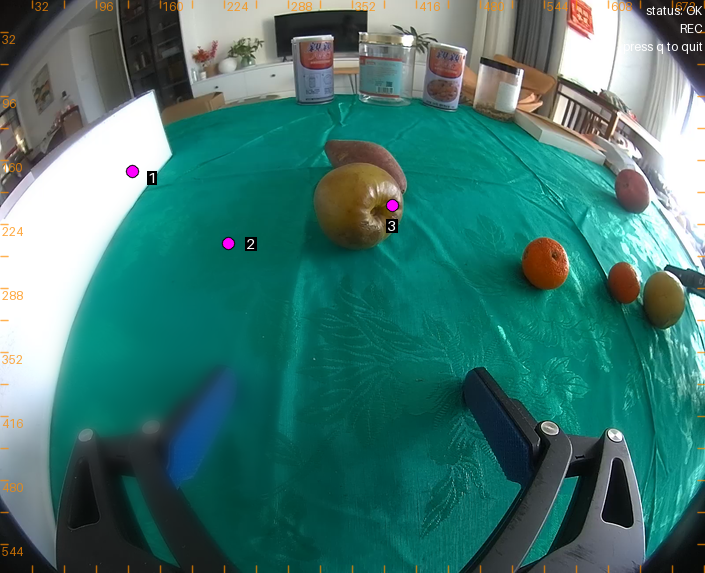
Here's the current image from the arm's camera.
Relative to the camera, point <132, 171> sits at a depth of 193 millimeters.
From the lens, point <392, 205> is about 133 millimeters away.
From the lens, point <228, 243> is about 160 millimeters away.
